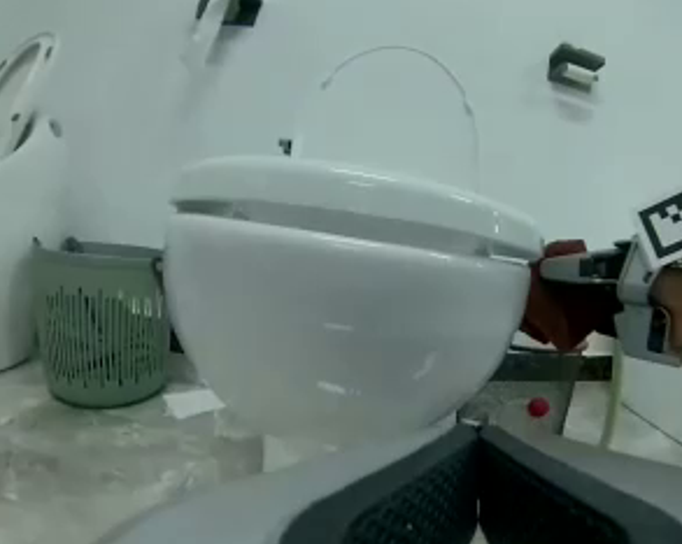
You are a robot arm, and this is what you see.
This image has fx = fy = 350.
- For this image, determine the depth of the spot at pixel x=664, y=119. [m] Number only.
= 0.860
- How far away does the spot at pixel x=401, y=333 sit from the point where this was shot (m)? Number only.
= 0.167
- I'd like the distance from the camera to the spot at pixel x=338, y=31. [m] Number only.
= 0.996
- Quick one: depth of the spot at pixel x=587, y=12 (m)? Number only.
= 0.871
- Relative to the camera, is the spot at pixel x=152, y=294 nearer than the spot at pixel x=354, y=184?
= no
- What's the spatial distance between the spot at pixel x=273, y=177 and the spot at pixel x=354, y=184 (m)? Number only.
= 0.036
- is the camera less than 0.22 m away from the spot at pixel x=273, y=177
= yes
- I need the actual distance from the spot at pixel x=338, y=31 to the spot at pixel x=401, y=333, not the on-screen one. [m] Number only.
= 1.134
